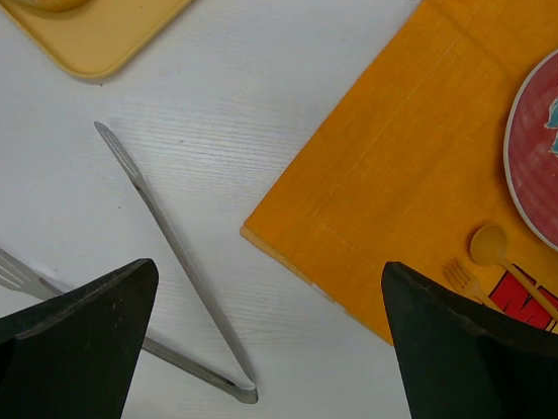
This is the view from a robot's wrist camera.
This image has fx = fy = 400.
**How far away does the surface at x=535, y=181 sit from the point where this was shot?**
~37.3 centimeters

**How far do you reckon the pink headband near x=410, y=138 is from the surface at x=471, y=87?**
can't see any pink headband

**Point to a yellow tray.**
x=116, y=37

